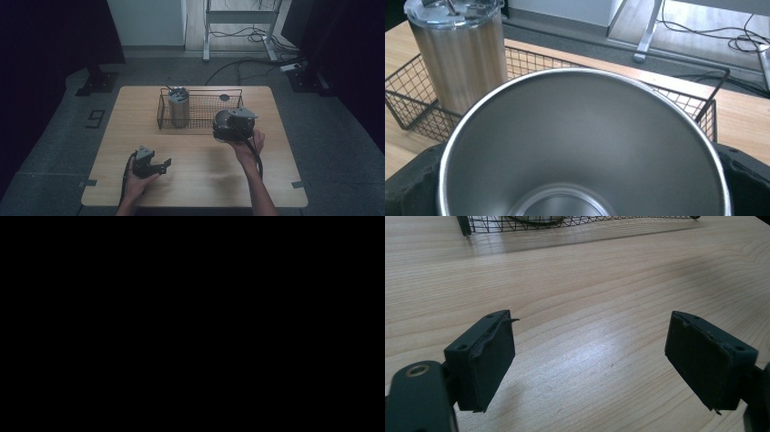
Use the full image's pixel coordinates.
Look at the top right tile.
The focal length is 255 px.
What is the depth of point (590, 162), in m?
0.109
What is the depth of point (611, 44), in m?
1.678
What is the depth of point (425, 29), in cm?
22.4
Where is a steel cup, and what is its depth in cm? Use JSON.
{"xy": [583, 189], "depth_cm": 11.8}
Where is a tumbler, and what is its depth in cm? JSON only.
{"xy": [461, 52], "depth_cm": 23.9}
